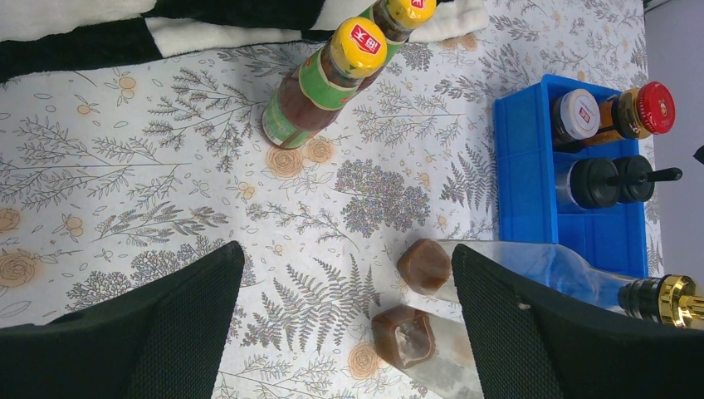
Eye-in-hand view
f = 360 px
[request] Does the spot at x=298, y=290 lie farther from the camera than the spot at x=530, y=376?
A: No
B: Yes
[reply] B
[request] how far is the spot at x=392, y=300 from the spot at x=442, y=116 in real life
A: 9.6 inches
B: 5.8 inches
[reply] A
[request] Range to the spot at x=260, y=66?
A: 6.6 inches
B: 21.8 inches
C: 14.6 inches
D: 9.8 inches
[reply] C
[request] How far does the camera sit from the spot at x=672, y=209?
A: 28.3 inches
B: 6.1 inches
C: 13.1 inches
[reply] A
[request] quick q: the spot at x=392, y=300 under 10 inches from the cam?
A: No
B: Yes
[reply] A
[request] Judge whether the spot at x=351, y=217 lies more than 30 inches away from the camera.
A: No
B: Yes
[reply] A
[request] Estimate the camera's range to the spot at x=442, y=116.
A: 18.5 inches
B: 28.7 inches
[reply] A
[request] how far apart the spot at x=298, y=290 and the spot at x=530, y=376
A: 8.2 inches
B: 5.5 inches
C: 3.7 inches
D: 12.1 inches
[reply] D
